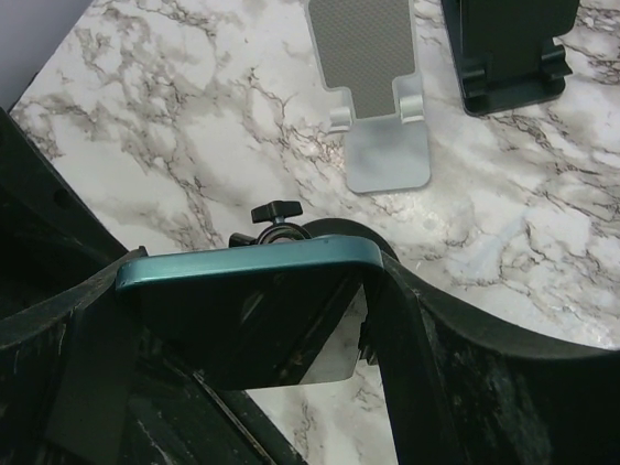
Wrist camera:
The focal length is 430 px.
- Suppose a toy car drives from the dark stand at x=513, y=30 straight to the photo's right side. Does it have to cross the middle of the photo?
- no
- Which way should a virtual pan shift the view, right or left, so that the dark stand at x=513, y=30 drifts toward the edge?
- left
